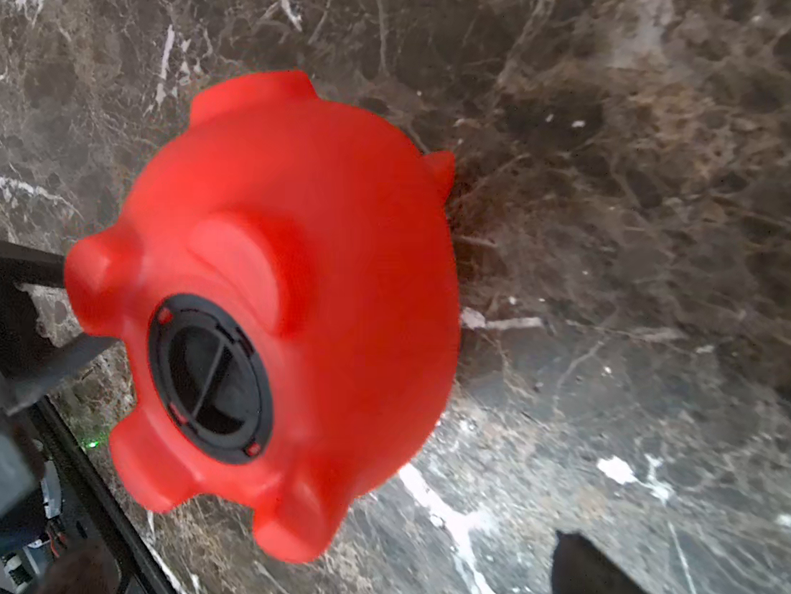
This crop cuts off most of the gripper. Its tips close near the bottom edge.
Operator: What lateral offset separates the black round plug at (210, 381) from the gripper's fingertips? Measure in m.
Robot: 0.03 m left
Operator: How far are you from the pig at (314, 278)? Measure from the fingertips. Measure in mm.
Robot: About 53 mm
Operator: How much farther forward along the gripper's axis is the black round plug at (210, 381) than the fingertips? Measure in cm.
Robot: About 4 cm
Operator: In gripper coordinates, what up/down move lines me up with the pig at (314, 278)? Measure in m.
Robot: 0.04 m up
